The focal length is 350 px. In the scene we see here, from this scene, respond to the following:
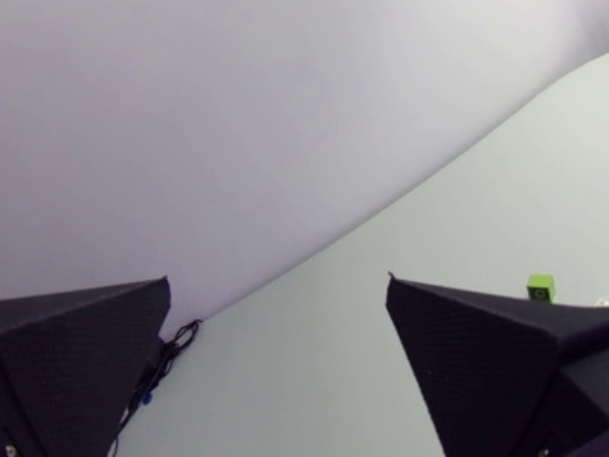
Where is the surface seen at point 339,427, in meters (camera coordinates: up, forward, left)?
(-0.251, 0.386, -0.048)

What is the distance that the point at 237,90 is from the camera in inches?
26.83

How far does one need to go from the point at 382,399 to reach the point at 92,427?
1.305 feet

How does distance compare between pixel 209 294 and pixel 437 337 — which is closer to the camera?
pixel 437 337

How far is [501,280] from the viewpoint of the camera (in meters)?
0.418

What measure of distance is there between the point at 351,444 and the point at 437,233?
1.296ft

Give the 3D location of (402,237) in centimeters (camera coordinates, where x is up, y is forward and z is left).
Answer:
(-2.0, 66.5, -19.2)

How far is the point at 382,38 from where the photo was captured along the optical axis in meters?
0.671

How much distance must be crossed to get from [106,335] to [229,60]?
708 millimetres

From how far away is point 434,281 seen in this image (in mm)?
509

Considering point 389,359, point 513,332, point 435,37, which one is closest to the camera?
point 513,332

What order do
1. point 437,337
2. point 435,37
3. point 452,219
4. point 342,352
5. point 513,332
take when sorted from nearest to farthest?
1. point 513,332
2. point 437,337
3. point 342,352
4. point 452,219
5. point 435,37

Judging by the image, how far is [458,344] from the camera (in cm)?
7.4

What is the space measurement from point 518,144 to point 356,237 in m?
0.427

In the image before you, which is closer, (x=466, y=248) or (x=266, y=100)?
(x=466, y=248)

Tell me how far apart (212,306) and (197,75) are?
1.871 ft

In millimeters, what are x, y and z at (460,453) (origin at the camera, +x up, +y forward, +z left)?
(-57, 68, -40)

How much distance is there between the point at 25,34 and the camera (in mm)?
538

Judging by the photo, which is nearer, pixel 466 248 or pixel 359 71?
pixel 466 248

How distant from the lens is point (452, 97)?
29.00 inches

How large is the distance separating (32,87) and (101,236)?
421mm

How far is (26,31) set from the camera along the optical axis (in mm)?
535

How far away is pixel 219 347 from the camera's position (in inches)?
28.47
